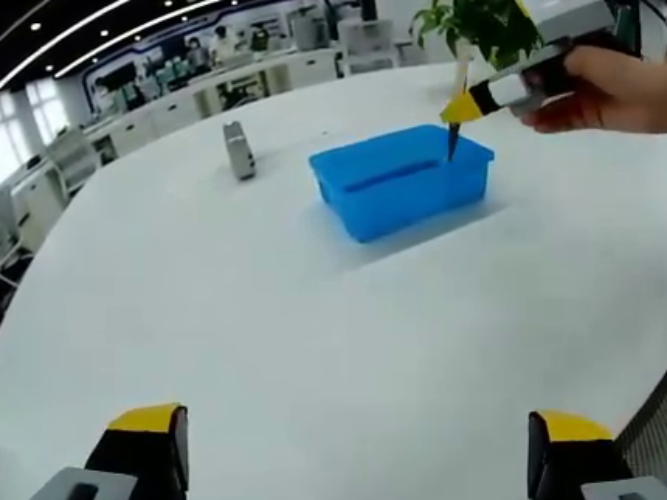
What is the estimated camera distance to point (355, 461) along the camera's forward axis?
15.5 centimetres

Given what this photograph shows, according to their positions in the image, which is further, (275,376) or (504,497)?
(275,376)

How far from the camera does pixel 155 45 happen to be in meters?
4.129

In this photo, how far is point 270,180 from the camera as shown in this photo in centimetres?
45.2

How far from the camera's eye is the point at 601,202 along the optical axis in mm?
281

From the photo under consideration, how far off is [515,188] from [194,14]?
19.745 feet

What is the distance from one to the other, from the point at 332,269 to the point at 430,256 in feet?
0.278

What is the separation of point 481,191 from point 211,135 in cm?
66.8

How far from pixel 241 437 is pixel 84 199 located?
31.73 inches

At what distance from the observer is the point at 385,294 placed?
0.817 ft

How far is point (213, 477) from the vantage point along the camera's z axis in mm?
157

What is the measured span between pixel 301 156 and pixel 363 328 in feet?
1.152

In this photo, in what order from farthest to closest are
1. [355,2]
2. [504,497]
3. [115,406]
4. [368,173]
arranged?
[355,2], [368,173], [115,406], [504,497]

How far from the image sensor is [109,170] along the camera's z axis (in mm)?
811

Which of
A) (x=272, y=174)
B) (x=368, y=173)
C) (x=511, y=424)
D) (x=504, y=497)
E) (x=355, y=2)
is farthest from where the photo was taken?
(x=355, y=2)

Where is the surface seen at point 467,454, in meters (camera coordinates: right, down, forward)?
(0.071, 0.113, 0.143)

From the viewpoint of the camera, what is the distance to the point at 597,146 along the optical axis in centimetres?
38.7

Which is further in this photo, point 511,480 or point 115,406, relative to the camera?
point 115,406

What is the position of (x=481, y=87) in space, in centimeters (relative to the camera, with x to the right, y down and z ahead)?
(11.7, -13.2, 22.1)

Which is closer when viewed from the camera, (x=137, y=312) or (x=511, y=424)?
(x=511, y=424)

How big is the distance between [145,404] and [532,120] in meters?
0.383

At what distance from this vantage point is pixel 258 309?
26.3 cm

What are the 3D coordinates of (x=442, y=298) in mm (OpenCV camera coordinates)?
(82, 37, 234)
